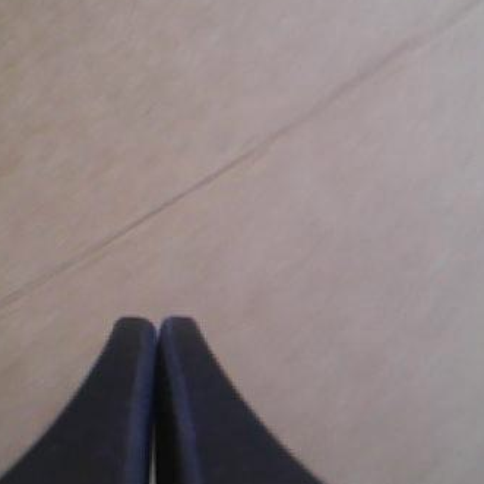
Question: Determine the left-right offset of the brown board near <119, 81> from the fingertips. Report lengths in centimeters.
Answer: 1.3cm to the left

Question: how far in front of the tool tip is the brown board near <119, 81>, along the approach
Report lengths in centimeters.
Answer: ~19.0cm

